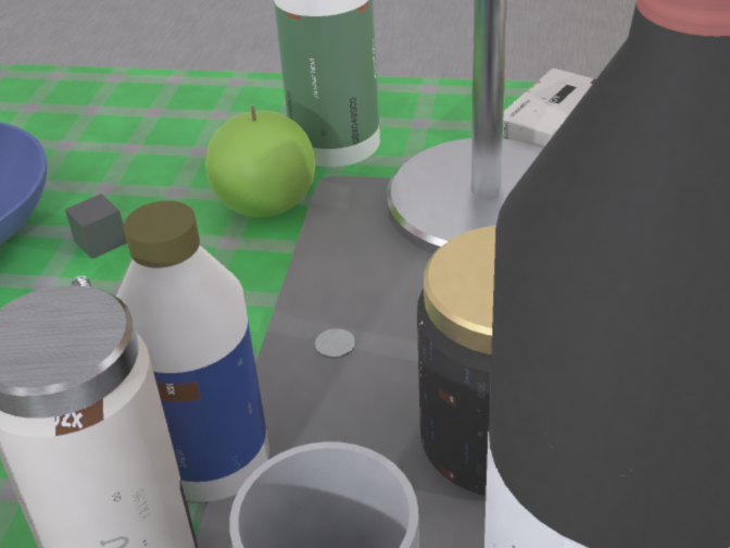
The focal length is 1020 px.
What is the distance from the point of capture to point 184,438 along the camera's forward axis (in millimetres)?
466

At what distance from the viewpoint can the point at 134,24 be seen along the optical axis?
2.38 m

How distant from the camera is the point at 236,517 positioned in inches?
13.81

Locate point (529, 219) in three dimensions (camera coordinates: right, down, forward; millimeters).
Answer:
(40, -13, 250)

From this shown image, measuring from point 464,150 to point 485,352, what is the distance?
0.975 feet

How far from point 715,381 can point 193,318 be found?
24.9 centimetres

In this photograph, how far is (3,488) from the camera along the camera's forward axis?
0.51 metres

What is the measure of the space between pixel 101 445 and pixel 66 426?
0.052ft

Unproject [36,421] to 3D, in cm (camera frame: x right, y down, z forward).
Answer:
(-11.5, 5.2, 35.5)

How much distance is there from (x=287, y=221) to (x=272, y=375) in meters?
0.15

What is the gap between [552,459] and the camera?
27.0cm

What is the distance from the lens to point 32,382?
34.7 centimetres

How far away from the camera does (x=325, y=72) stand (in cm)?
67.6

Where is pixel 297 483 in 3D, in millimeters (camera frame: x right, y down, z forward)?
(-25, 78, 381)

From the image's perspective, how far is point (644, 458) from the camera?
0.25 m

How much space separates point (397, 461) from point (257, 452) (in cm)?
7.0

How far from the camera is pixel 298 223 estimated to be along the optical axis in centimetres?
67.3
